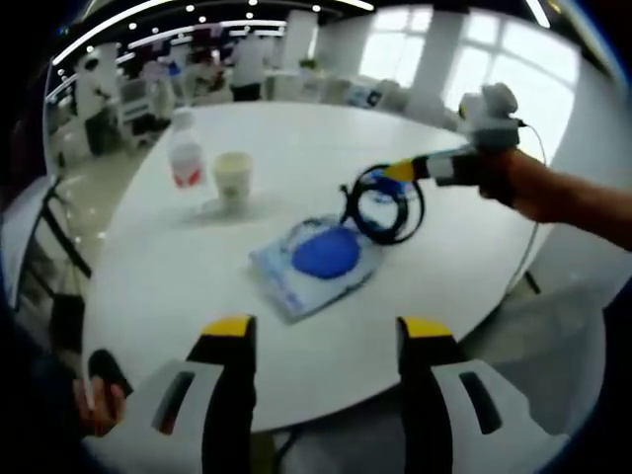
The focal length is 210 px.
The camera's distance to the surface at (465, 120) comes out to 6.6 inches.
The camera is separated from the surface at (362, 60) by 127.8 inches.
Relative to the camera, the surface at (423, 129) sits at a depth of 43.5 inches.
